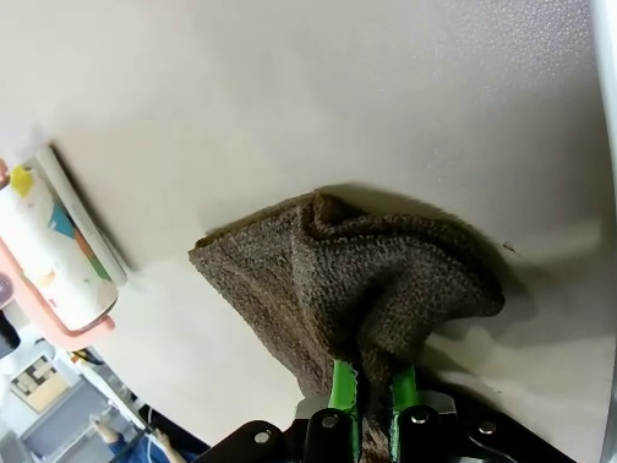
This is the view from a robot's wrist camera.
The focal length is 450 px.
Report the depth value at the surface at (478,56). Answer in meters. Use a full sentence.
From the viewpoint of this photo, the surface at (478,56) is 0.080 m away.
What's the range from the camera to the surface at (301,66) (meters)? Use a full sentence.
The distance between the lens and the surface at (301,66) is 0.108 m.
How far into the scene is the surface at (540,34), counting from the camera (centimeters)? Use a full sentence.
The distance from the camera to the surface at (540,34) is 7.0 cm.
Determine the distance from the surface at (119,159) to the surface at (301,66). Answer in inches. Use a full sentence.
The segment joining the surface at (119,159) and the surface at (301,66) has a length of 5.0 in.
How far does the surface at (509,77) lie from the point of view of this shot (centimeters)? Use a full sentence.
In this image, the depth of the surface at (509,77) is roughly 7.9 cm.
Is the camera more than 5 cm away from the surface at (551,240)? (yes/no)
Yes
